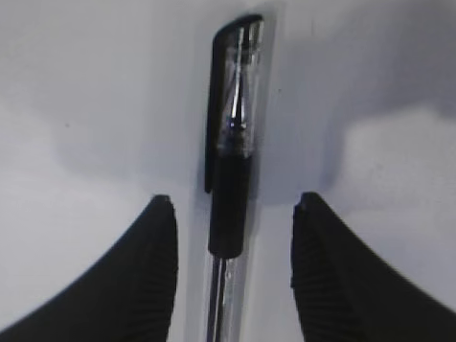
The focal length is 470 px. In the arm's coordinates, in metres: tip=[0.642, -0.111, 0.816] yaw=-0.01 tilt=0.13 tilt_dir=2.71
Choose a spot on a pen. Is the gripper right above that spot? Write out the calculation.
Pen: pixel (237, 43)
Spot straight below the gripper: (234, 185)
Gap right in the picture ≈ 0.000 m
Gap up in the picture ≈ 0.040 m
Picture right, in the arm's axes = (cos(yaw), sin(yaw)) = (cos(-0.01), sin(-0.01)) = (1.000, -0.010)
Picture up, in the arm's axes = (-sin(yaw), cos(yaw)) = (0.010, 1.000)
Move = gap right × picture right + gap up × picture up = 0.000 × (1.000, -0.010) + 0.040 × (0.010, 1.000) = (0.000, 0.040) m
Goal = tip + move = (0.642, -0.111) + (0.000, 0.040) = (0.642, -0.071) m
Length of the move = √(0.000² + 0.040²) = 0.040 m
Lined up (within 0.02 m)? 0.040 ≥ 0.02, so no
